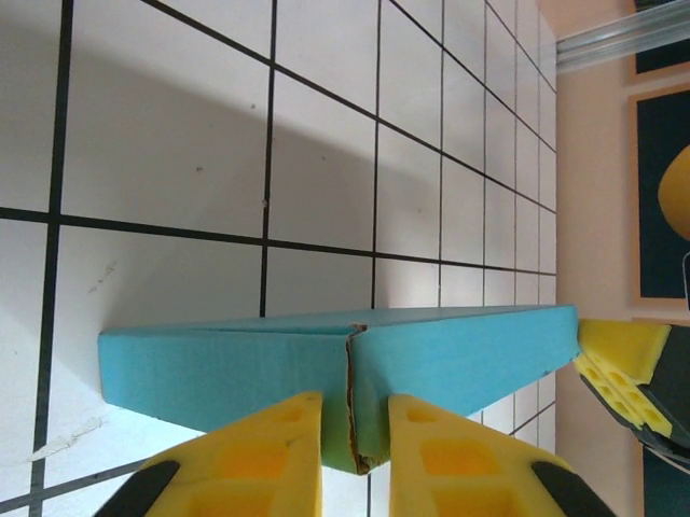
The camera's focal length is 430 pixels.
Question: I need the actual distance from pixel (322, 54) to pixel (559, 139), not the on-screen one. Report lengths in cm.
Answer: 60.4 centimetres

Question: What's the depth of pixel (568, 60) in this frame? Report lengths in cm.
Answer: 71.4 centimetres

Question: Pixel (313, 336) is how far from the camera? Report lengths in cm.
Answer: 9.3 centimetres

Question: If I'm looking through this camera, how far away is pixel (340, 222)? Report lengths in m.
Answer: 0.280 metres

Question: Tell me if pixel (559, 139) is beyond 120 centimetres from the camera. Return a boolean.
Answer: false

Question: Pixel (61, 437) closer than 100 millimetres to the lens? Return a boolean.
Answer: false

